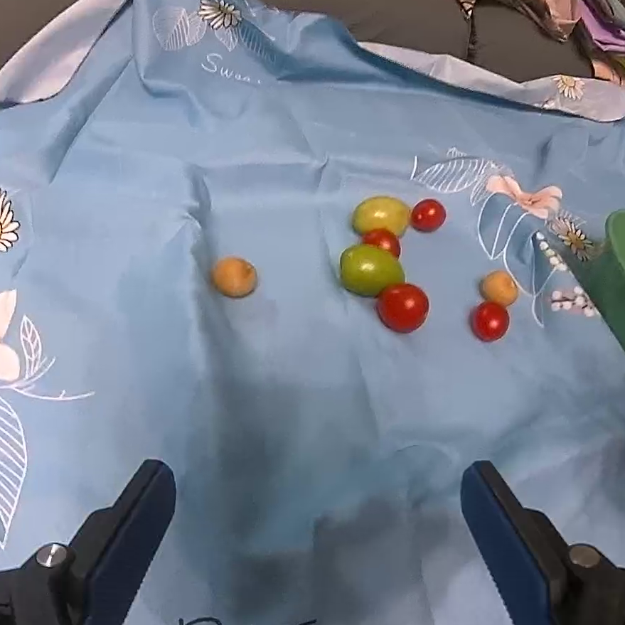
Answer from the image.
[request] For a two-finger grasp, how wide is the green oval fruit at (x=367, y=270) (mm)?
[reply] 38 mm
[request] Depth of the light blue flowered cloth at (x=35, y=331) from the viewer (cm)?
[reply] 22.4 cm
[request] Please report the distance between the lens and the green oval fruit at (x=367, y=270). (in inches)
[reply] 10.8 in
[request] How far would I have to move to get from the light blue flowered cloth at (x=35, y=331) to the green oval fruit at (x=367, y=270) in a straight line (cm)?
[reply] 21.3 cm
